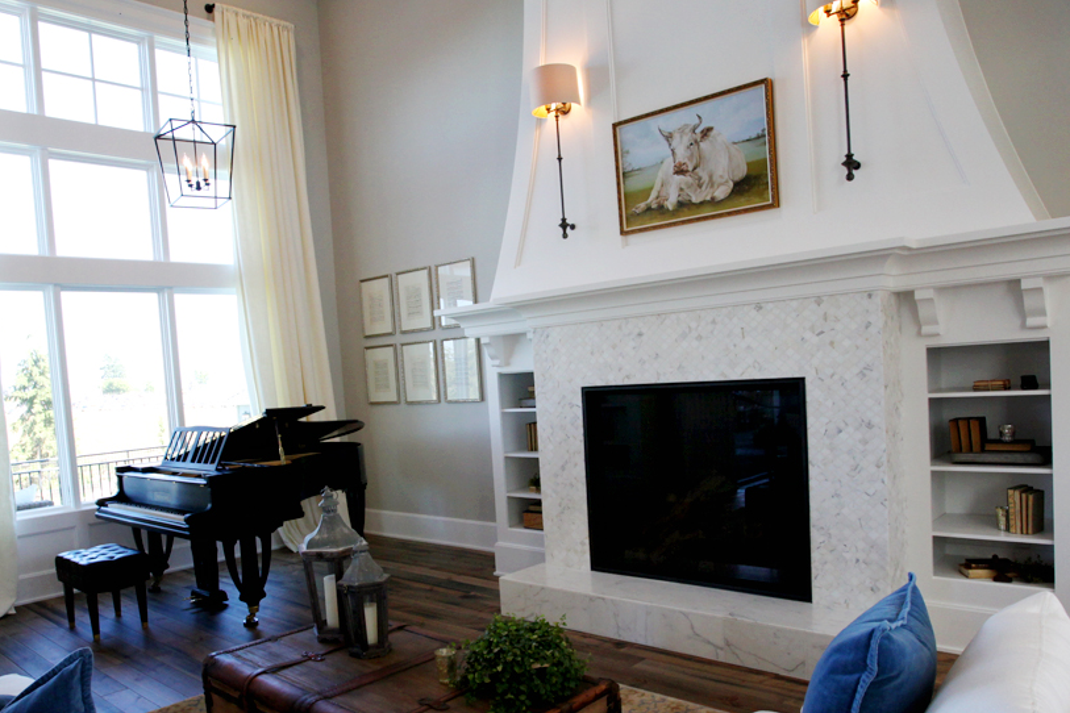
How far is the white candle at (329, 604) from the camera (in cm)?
282.5
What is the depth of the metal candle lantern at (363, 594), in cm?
263.9
